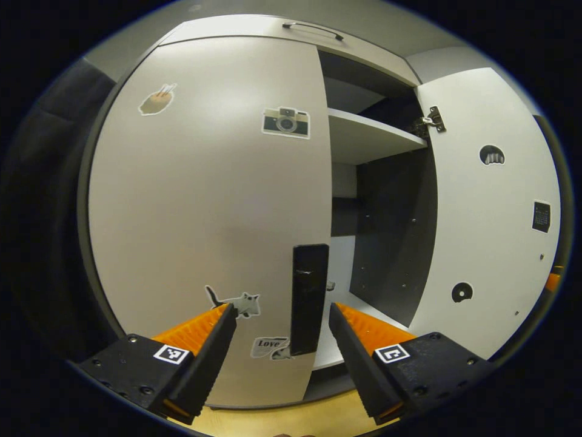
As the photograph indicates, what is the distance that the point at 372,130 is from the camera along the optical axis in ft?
0.867

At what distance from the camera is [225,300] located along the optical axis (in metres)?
0.162

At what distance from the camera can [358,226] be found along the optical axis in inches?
20.05

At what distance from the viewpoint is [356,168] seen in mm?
507

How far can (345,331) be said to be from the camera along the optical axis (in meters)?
0.097

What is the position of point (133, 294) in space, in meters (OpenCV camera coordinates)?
(-0.156, 0.086, 0.132)

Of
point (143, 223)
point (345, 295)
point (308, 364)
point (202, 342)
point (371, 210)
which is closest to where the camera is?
point (202, 342)

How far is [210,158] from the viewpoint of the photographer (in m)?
0.149

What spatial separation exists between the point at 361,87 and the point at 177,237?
46.2cm

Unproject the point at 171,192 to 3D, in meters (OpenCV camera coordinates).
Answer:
(-0.102, -0.025, 0.142)

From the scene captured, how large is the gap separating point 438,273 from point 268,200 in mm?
328

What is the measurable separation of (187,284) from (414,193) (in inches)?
15.90

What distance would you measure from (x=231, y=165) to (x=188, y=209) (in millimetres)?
56

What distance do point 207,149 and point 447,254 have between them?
38.2cm

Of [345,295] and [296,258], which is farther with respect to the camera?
[345,295]

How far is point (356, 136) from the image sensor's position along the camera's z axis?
0.300 meters

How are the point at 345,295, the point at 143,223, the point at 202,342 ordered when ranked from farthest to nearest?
1. the point at 345,295
2. the point at 143,223
3. the point at 202,342

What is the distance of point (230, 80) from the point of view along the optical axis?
14.5 cm

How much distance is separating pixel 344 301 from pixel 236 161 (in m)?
0.497

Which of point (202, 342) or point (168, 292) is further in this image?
point (168, 292)

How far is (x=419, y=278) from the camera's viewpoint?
0.306 metres

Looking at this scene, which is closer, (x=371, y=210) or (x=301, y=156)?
(x=301, y=156)

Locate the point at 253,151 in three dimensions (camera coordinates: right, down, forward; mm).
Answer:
(-33, -67, 158)
